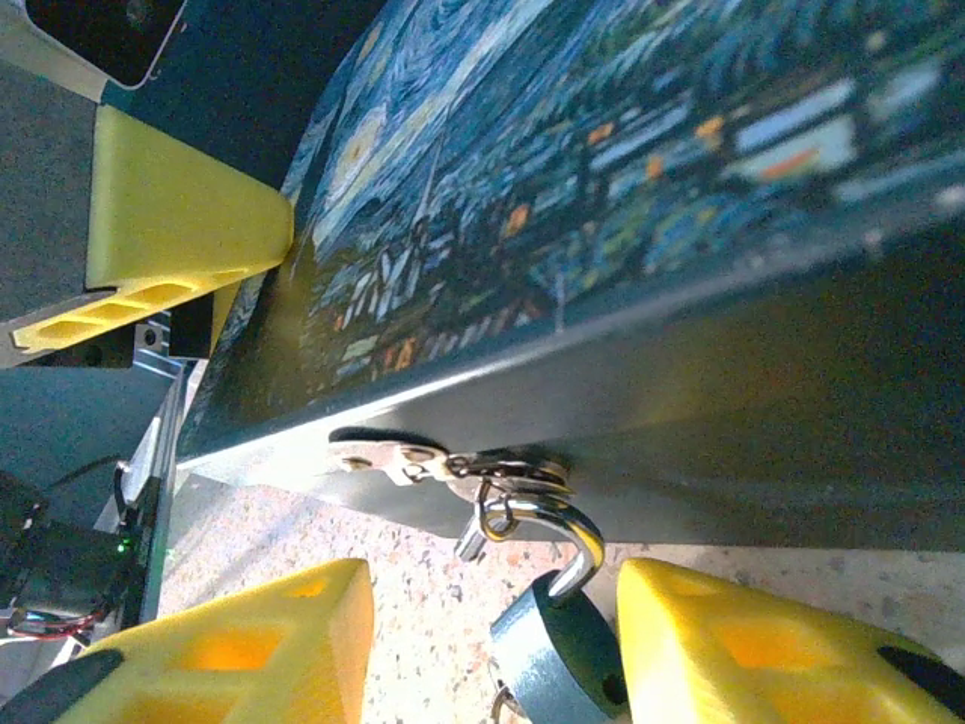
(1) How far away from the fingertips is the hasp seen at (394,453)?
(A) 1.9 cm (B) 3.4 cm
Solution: B
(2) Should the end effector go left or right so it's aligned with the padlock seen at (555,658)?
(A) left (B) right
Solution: B
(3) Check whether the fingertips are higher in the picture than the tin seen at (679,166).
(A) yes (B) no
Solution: B
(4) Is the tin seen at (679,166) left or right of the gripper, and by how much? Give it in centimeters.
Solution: Right by 1.2 cm.
